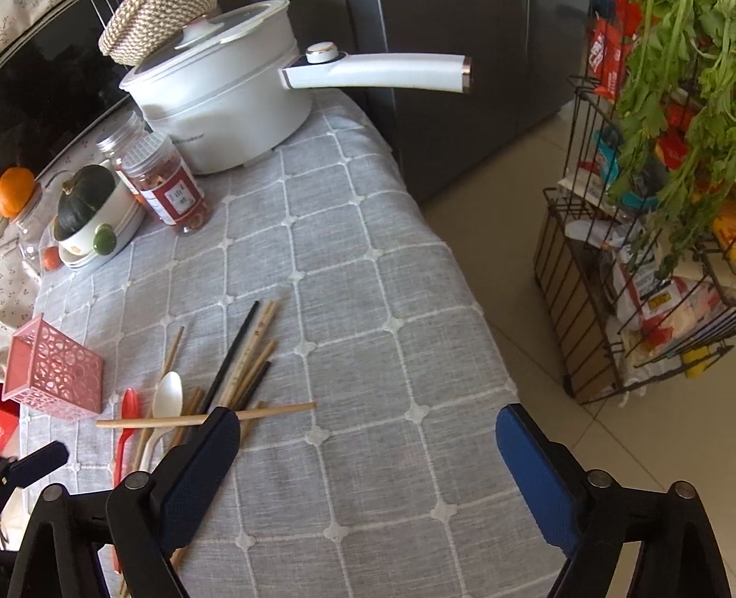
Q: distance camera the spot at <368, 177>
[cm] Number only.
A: 34.0
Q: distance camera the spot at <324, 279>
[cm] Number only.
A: 29.0
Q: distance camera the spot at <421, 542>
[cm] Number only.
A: 17.6
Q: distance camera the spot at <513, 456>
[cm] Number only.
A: 9.1
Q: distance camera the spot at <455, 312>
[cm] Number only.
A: 25.5
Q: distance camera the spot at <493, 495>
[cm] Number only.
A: 18.4
